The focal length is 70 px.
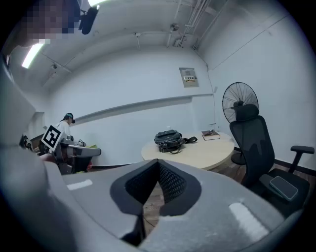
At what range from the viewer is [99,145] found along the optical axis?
4.985 ft

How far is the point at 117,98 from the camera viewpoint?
56.21 inches

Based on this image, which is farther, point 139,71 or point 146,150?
point 139,71

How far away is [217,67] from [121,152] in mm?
3121

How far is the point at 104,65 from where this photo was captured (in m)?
1.332

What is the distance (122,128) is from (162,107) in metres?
1.000

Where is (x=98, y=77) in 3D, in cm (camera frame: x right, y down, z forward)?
(-144.8, -111.7, 133.7)

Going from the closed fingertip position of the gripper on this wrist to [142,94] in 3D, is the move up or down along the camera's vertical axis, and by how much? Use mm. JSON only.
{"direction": "up", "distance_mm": 671}

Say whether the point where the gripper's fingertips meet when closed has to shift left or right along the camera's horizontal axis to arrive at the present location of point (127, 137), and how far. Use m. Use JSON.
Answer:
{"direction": "left", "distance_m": 0.686}

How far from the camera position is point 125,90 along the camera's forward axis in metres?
1.438

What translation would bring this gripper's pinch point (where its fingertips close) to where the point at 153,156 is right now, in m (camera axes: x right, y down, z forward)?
(-0.032, 0.217, 0.470)

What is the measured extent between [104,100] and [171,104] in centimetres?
148.9

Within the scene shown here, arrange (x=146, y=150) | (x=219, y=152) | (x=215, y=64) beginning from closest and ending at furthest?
(x=219, y=152) < (x=146, y=150) < (x=215, y=64)

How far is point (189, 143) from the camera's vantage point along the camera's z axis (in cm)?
71.5

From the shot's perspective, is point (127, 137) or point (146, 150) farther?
point (127, 137)

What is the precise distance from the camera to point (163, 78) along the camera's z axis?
152.6cm

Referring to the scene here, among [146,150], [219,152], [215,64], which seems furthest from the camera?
[215,64]

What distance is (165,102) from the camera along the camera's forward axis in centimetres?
165.8

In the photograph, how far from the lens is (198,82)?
1620 millimetres

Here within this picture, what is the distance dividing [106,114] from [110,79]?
0.825m

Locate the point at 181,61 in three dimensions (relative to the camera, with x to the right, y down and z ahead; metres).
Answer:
(0.607, -1.631, 1.562)

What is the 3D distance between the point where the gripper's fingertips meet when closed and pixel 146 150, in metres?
0.681

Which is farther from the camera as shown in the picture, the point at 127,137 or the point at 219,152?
the point at 127,137

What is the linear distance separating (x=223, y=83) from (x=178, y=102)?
120.2 cm

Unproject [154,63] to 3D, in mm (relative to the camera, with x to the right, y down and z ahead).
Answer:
(-91, -1438, 1486)

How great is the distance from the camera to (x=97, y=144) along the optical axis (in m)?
1.510

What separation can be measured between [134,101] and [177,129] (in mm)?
1135
